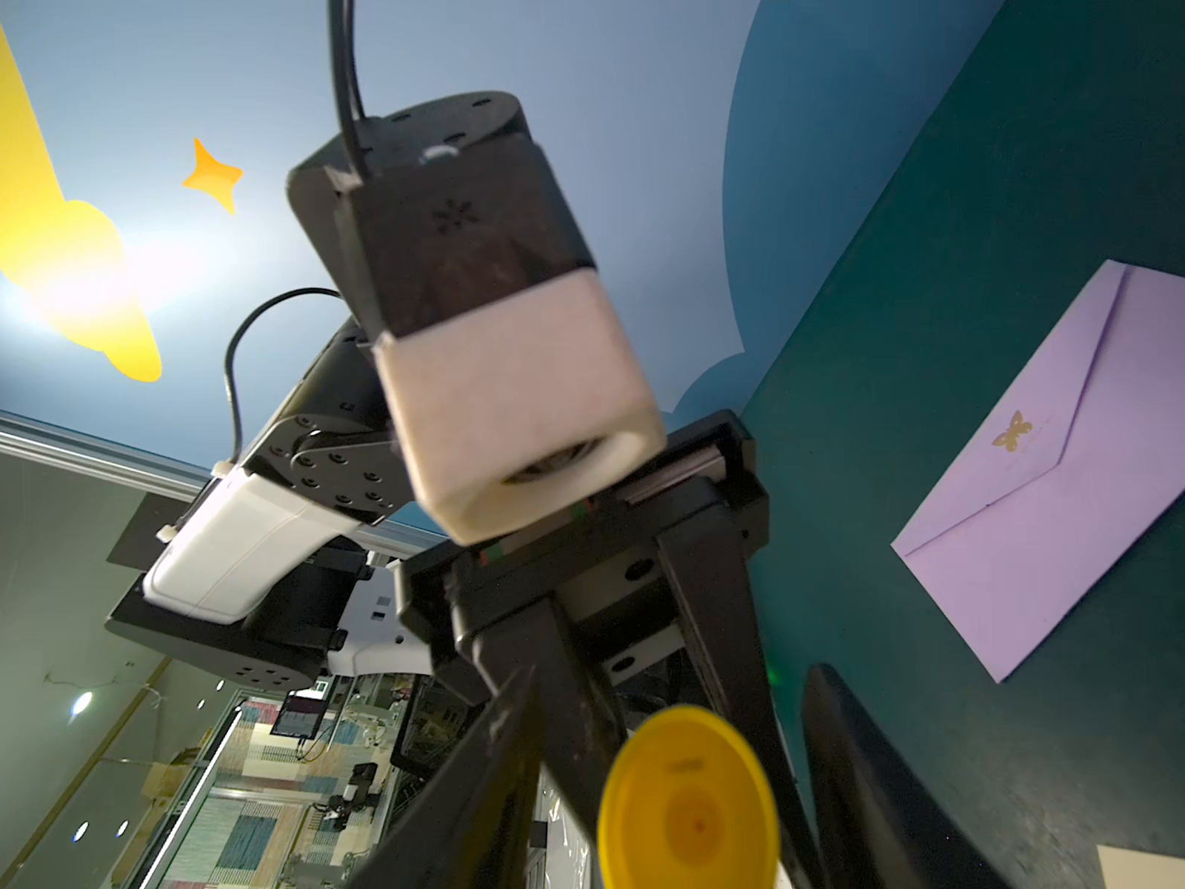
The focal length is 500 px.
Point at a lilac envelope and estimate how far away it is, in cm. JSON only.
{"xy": [1165, 359], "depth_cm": 26.4}
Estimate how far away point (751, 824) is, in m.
0.08
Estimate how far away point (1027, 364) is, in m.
0.33
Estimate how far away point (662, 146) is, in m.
0.51
